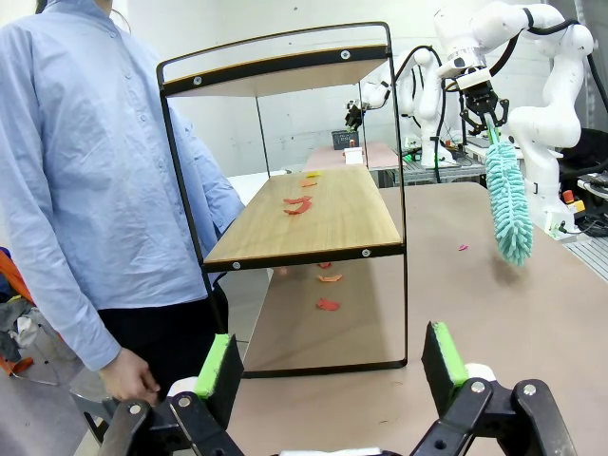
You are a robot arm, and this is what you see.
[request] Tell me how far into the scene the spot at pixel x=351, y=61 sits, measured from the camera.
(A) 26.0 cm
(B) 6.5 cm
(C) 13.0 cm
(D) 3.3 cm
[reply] (A) 26.0 cm
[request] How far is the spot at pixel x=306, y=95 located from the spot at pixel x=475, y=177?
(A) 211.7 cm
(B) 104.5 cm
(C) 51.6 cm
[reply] (A) 211.7 cm
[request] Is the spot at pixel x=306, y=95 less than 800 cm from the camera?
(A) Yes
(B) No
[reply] (A) Yes
